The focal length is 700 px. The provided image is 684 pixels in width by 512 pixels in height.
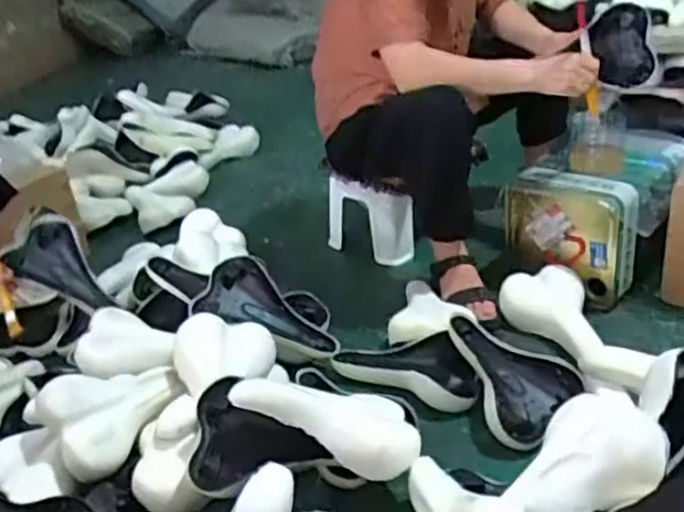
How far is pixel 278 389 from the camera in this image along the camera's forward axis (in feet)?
3.037

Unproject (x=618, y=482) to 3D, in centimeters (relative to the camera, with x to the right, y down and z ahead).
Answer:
(30.5, 25.0, 77.4)

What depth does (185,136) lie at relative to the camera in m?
2.214

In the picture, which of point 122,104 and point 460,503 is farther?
point 122,104

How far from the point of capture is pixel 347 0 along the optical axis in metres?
1.201

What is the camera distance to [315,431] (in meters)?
0.924

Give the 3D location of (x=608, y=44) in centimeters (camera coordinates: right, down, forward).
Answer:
(48.5, -38.5, 127.4)

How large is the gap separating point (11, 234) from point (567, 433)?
1303 millimetres

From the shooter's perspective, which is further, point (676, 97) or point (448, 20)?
point (676, 97)

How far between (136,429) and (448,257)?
2.198 feet

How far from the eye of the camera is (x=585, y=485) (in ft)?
2.550

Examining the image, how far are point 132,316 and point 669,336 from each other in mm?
955

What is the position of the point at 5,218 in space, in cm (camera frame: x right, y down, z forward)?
(-75.8, -8.5, 157.6)

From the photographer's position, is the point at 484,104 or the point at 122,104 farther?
the point at 122,104

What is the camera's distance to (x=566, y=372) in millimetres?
1092

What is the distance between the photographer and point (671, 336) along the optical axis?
1257 millimetres

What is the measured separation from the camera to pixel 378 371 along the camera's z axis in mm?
1187

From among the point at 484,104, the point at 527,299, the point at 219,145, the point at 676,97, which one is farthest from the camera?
the point at 219,145

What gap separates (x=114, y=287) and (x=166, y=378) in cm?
39.4

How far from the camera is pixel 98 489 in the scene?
3.068 feet

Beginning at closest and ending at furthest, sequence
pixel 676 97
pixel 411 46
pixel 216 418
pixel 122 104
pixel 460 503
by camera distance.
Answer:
pixel 460 503 < pixel 216 418 < pixel 411 46 < pixel 676 97 < pixel 122 104

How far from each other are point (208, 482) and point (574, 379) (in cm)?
57.1

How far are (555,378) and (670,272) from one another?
15.12 inches
